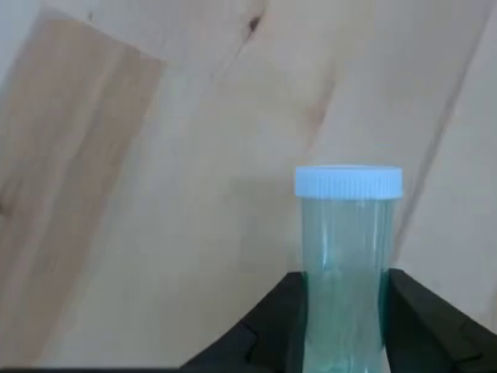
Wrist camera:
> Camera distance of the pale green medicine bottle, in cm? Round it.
10 centimetres
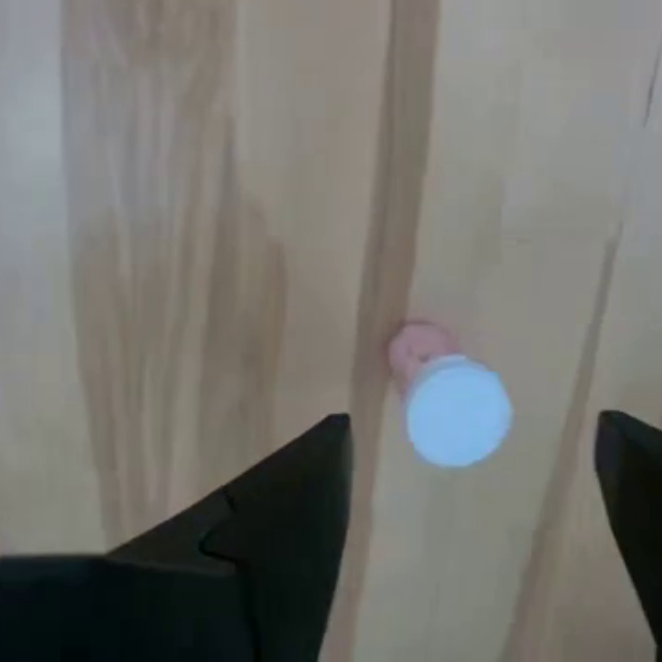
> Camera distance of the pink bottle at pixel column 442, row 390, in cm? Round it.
15 centimetres
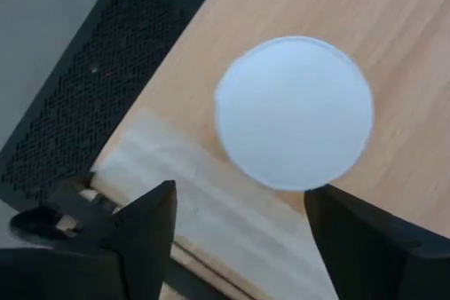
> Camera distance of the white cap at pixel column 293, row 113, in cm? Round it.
8 centimetres
